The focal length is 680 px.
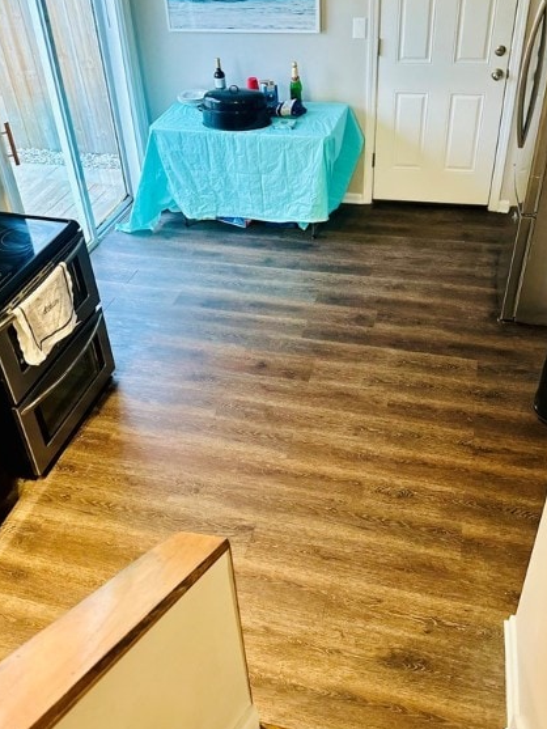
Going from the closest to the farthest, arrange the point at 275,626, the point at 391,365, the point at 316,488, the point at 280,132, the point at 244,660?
1. the point at 244,660
2. the point at 275,626
3. the point at 316,488
4. the point at 391,365
5. the point at 280,132

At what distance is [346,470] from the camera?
9.87ft

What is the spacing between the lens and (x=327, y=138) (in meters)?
4.13

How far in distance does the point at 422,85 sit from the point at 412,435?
96.8 inches

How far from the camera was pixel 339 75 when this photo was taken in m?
4.44

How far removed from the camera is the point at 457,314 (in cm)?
384

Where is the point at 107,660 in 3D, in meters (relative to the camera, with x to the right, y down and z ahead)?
(-0.26, 0.47, 1.10)

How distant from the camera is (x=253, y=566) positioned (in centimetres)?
266

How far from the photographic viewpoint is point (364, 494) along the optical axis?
9.53 feet

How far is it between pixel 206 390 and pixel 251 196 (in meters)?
1.58

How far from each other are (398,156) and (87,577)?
11.2 feet

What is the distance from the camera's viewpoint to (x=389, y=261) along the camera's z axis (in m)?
4.33

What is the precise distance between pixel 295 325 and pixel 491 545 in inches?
64.9

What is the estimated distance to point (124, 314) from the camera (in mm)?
3980

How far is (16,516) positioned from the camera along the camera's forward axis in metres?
2.89

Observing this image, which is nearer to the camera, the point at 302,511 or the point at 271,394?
the point at 302,511

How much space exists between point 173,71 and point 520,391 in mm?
3183

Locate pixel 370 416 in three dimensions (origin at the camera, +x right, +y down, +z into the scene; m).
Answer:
(0.46, 0.25, 3.26)

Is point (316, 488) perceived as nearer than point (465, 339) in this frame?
Yes

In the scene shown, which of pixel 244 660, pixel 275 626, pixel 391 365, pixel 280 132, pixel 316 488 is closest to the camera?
pixel 244 660

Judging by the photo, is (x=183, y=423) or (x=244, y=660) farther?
(x=183, y=423)

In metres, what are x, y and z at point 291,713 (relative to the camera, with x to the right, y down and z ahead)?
(0.06, 1.13, 2.25)

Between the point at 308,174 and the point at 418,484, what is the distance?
7.19 ft
